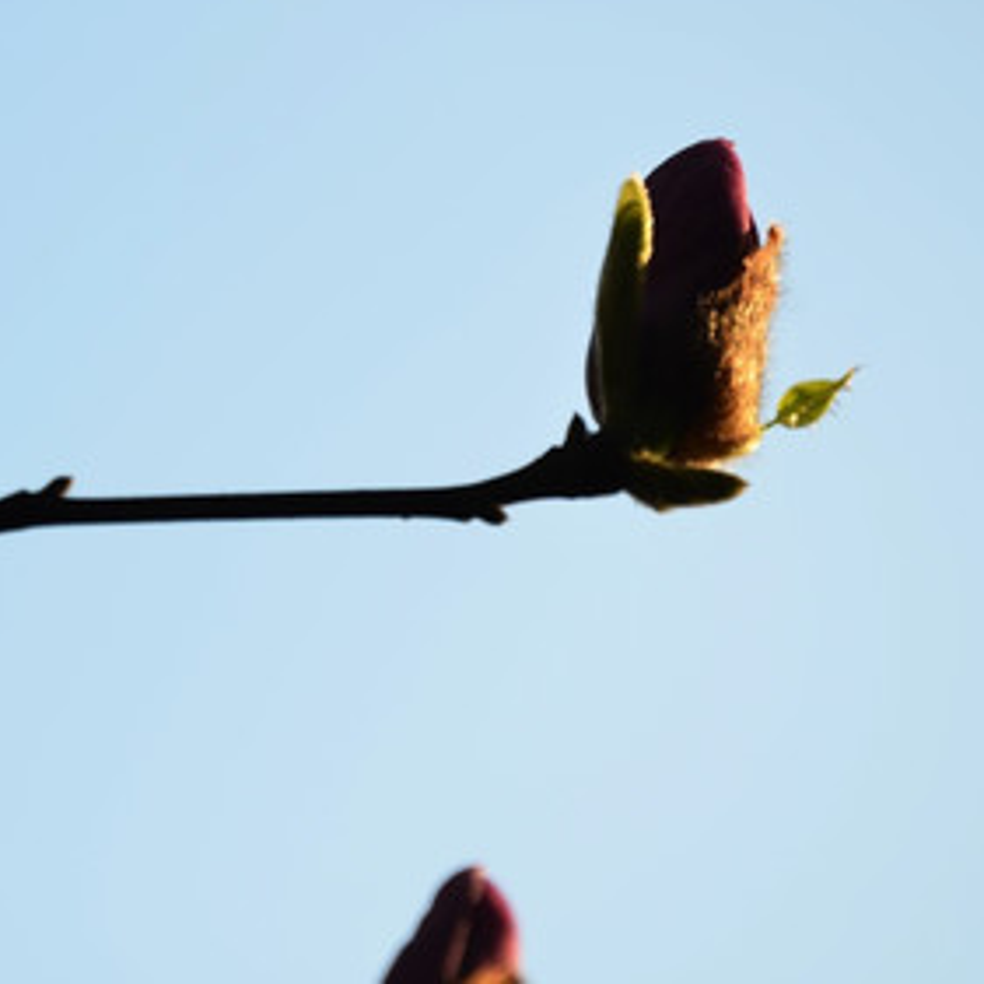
What is the longest dimension of the small green leaf at pixel (621, 302) (inches)?

Physically, the small green leaf at pixel (621, 302) is about 1.2 inches in length.

